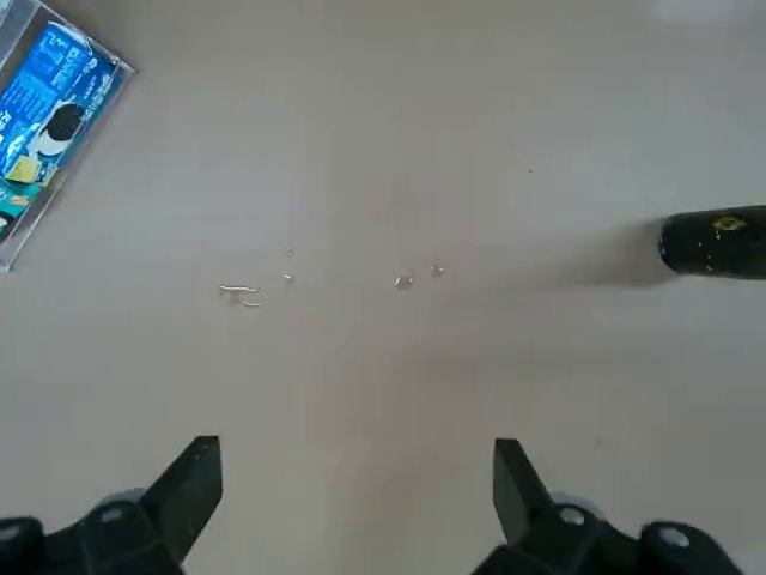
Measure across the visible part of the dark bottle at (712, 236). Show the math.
True size ≈ 7.7 cm
Edges: (712, 211), (712, 274)
Size in the image = 274 − 211 = 63 px
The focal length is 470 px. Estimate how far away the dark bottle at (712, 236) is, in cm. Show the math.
Depth = focal length × true size / size in the image = 470 × 7.7 / 63 = 57.4 cm
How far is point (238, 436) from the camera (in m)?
0.640
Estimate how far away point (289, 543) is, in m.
0.659
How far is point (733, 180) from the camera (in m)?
0.637
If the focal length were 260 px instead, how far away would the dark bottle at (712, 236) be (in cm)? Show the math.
Depth = focal length × true size / size in the image = 260 × 7.7 / 63 = 31.8 cm
